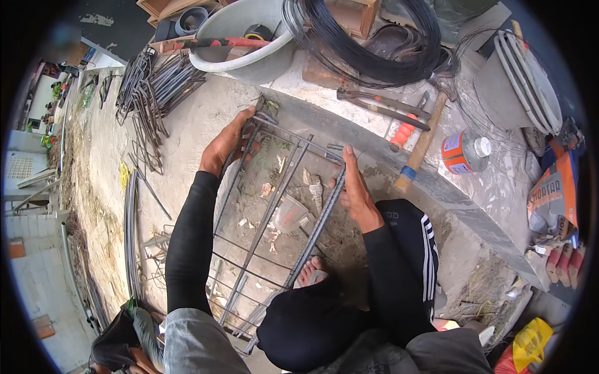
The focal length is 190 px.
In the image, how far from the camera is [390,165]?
52.1cm

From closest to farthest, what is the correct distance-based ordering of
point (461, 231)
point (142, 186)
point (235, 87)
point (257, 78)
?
point (257, 78)
point (235, 87)
point (461, 231)
point (142, 186)

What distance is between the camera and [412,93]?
36.2 cm

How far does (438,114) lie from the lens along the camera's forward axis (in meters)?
0.34

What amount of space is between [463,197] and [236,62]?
607mm

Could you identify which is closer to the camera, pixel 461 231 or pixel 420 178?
pixel 420 178

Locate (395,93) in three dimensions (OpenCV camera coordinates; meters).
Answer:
(0.235, -0.252, 0.369)

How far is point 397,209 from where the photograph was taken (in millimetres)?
384

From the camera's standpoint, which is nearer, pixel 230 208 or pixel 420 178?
pixel 420 178

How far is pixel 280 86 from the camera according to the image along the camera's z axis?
41.2 cm

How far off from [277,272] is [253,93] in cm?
58.6

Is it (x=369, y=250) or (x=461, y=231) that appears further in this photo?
(x=461, y=231)

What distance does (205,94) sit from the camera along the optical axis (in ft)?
1.51

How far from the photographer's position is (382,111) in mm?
349

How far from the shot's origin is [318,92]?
401mm

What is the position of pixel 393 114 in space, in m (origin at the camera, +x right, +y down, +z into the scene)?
(0.201, -0.175, 0.339)

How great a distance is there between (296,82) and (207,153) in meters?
0.27

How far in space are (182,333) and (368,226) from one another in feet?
1.21

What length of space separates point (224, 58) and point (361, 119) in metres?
0.37

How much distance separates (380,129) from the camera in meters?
0.39

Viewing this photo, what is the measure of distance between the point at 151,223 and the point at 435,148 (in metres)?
1.11

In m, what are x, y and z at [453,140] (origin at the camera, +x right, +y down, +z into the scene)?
(0.348, -0.129, 0.309)

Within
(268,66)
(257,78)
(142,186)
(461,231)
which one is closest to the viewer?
(268,66)
